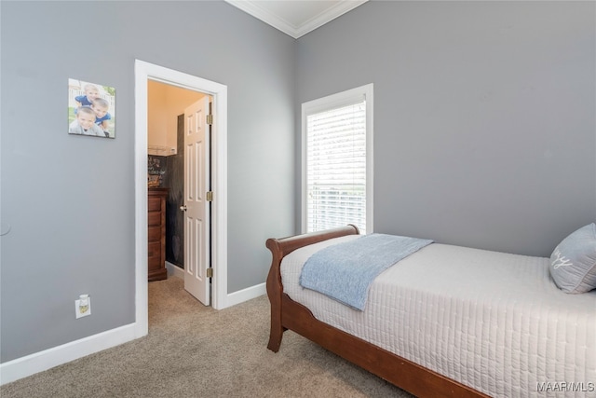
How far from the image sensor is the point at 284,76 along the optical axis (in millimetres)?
3178

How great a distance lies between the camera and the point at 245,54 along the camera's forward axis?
2.78 metres

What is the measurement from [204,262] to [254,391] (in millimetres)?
1451

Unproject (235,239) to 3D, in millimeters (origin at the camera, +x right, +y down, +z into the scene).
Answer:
(-649, 413, 2746)

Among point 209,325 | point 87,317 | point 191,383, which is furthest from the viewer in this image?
point 209,325

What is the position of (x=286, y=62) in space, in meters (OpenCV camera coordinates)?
(-0.14, -1.63, 3.20)

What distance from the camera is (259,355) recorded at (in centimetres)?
184

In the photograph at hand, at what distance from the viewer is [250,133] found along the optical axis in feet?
9.30

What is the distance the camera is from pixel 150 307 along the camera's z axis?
2.60 metres

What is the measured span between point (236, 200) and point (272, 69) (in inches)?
61.7

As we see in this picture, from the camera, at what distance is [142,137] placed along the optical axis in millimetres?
2100

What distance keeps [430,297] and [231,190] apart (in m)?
2.04

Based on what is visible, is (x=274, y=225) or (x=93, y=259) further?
(x=274, y=225)

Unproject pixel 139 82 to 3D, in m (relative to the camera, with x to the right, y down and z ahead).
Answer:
(-1.23, -0.90, 2.06)

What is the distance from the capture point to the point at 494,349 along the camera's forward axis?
102 centimetres

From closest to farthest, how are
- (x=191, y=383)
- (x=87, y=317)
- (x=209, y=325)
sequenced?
(x=191, y=383) → (x=87, y=317) → (x=209, y=325)

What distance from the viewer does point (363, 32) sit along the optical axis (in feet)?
8.63

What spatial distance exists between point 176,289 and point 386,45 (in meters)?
3.41

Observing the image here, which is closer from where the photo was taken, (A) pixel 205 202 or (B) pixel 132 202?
(B) pixel 132 202

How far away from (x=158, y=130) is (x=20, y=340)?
120 inches

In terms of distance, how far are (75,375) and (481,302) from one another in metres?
2.31

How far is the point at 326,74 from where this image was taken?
2953mm
